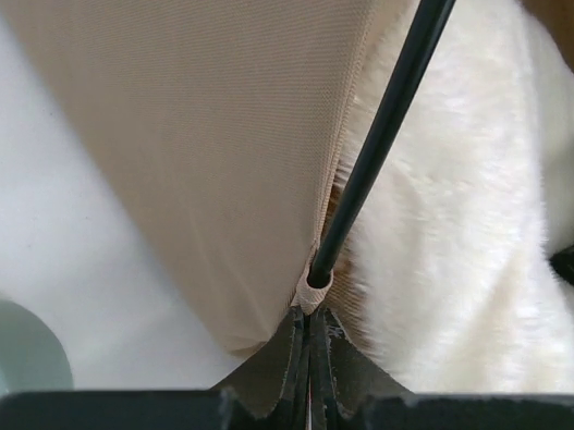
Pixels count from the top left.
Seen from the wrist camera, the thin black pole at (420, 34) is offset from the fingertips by 21 millimetres to the right.
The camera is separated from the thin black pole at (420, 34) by 78 millimetres.
